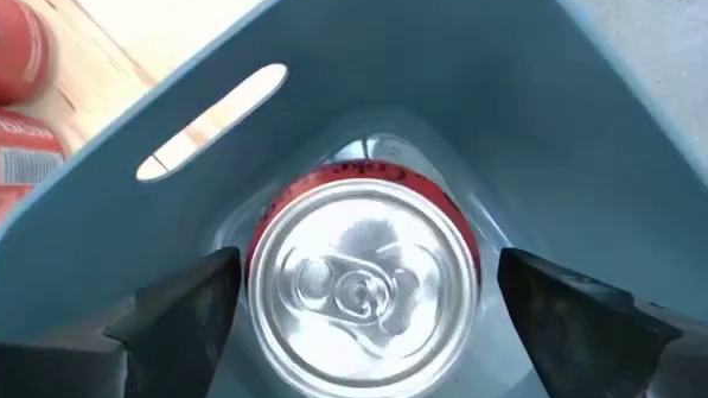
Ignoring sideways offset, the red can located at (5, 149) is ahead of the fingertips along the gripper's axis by 81 millimetres.
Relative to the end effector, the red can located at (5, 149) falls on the left.
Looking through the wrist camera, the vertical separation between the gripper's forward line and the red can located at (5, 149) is 15 millimetres up.
